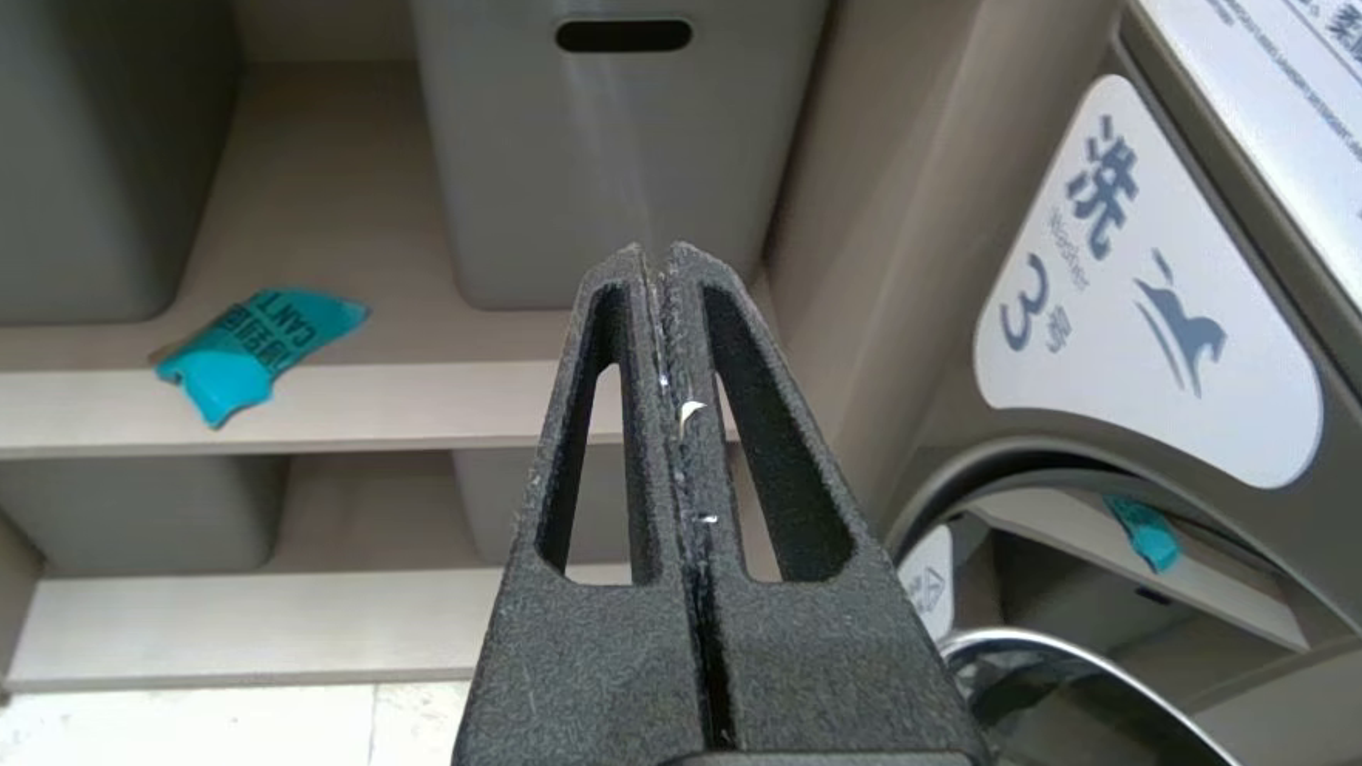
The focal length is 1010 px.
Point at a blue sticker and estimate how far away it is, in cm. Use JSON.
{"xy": [1151, 535], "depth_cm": 34.1}
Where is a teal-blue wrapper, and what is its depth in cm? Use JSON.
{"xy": [286, 321], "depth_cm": 74.3}
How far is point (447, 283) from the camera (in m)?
0.80
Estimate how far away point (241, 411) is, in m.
0.71
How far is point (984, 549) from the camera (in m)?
0.44
